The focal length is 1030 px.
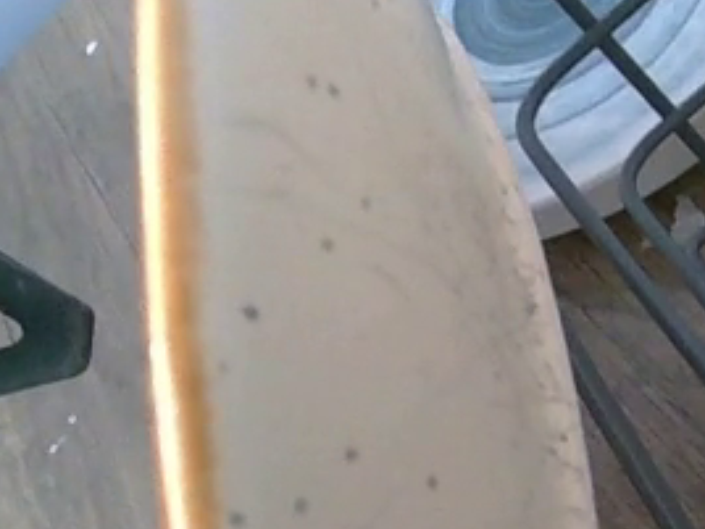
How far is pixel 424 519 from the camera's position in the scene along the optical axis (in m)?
0.062

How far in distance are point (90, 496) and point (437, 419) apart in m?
0.303

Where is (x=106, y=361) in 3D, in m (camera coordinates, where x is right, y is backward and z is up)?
(-0.086, -0.375, -0.035)

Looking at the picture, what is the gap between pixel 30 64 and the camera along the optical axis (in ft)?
1.709

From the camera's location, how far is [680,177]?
0.260 metres

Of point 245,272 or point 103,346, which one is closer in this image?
point 245,272

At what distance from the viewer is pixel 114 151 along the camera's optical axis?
0.438 m

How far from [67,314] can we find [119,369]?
0.483 feet

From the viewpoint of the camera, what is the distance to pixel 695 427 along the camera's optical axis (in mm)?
225

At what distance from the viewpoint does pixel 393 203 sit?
69 mm

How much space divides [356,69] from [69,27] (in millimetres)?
471

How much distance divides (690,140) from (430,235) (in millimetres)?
157

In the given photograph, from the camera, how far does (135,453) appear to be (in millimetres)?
343

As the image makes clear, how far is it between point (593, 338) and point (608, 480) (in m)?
0.039

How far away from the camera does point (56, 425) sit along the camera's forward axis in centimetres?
37.7

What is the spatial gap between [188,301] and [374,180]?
0.060 feet

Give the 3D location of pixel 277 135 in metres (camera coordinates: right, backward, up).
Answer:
(-0.004, -0.062, 0.007)

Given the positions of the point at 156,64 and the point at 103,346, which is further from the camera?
the point at 103,346

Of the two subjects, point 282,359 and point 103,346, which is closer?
point 282,359

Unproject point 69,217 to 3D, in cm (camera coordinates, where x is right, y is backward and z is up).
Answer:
(-11.2, -43.5, 1.8)

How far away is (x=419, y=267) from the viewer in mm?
69
